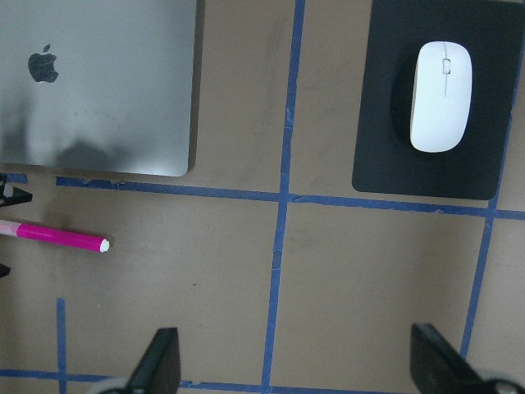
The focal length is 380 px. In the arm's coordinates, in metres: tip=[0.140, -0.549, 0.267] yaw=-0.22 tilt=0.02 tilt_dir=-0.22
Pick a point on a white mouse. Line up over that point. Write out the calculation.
White mouse: pixel (444, 69)
Going straight down, the gripper lands at: (270, 221)
Error right in the picture ≈ 0.175 m
Error up in the picture ≈ 0.156 m
Picture right, in the arm's axes = (cos(yaw), sin(yaw)) = (cos(-0.22), sin(-0.22)) = (0.976, -0.218)
Picture up, in the arm's axes = (-sin(yaw), cos(yaw)) = (0.218, 0.976)
Move = error right × picture right + error up × picture up = 0.175 × (0.976, -0.218) + 0.156 × (0.218, 0.976) = (0.205, 0.114) m
New position = tip + move = (0.140, -0.549) + (0.205, 0.114) = (0.345, -0.435) m
Length of the move = √(0.205² + 0.114²) = 0.235 m
Lined up already (within 0.02 m)? 0.235 ≥ 0.02, so no
